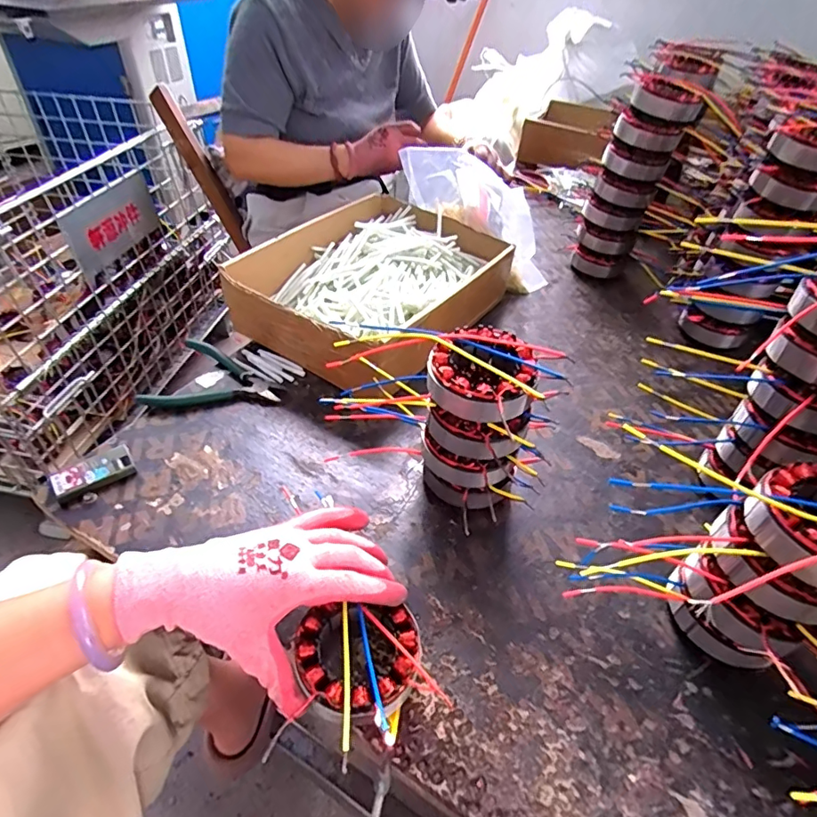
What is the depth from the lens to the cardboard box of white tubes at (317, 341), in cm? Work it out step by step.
Edges: (258, 343), (495, 239)
Real size across the line of sight ≈ 34.5 cm
Size in pixels = √((495 - 258)² + (343 - 239)²) = 259 px
Focal length ≈ 510 px
Distance from the camera = focal length · real size / size in pixels = 510 · 34.5 / 259 = 67.9 cm
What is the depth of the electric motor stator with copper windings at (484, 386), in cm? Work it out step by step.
Edges: (427, 374), (537, 374)
Real size across the line of sight ≈ 8.9 cm
Size in pixels = 537 - 427 = 110 px
Distance from the camera = focal length · real size / size in pixels = 510 · 8.9 / 110 = 41.3 cm
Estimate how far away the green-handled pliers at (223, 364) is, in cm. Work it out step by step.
Edges: (137, 401), (276, 394)
Real size across the line of sight ≈ 15.7 cm
Size in pixels = √((276 - 137)² + (401 - 394)²) = 139 px
Distance from the camera = focal length · real size / size in pixels = 510 · 15.7 / 139 = 57.6 cm
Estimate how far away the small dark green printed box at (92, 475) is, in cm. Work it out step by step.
Edges: (52, 491), (132, 457)
Real size across the line of sight ≈ 8.1 cm
Size in pixels = √((132 - 52)² + (491 - 457)²) = 87 px
Distance from the camera = focal length · real size / size in pixels = 510 · 8.1 / 87 = 47.5 cm
